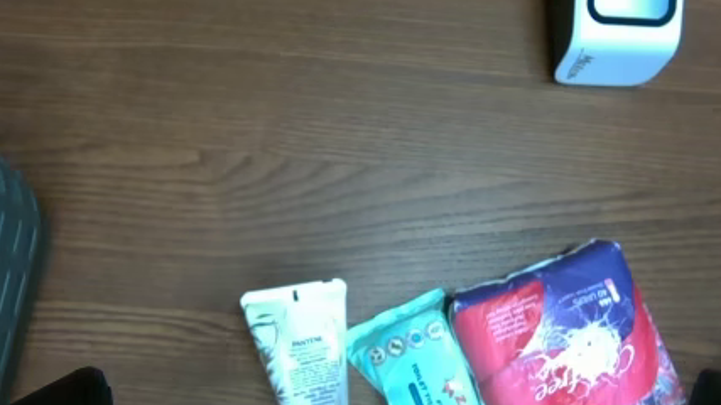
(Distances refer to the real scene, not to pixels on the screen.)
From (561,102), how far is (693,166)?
127 mm

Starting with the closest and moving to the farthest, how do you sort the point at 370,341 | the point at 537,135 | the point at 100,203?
the point at 370,341, the point at 100,203, the point at 537,135

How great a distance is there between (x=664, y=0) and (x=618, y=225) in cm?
17.9

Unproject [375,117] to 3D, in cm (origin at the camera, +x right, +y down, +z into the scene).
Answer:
(1.3, -7.0, 45.3)

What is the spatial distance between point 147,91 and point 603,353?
15.50 inches

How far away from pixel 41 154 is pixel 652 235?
1.614 feet

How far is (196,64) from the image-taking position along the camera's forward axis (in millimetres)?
456

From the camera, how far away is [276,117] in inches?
17.68

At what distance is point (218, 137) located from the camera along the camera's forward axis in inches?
17.44

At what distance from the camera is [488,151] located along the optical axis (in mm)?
451

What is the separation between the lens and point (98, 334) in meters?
0.406

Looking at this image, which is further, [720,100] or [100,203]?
[720,100]

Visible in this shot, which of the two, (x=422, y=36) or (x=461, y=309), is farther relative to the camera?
(x=422, y=36)

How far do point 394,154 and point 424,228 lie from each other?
6.6 centimetres

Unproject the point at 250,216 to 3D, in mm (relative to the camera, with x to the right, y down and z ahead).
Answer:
(-84, 11, 430)

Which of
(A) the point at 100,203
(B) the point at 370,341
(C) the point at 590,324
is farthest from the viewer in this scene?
(A) the point at 100,203

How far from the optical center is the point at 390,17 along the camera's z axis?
18.65 inches

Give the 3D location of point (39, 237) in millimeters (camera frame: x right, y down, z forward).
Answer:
(-220, 24, 389)

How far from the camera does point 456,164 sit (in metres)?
0.447

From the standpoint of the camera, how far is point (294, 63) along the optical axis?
0.460 m

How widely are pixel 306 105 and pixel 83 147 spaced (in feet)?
0.575

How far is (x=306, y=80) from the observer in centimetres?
45.7

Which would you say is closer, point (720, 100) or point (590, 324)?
point (590, 324)
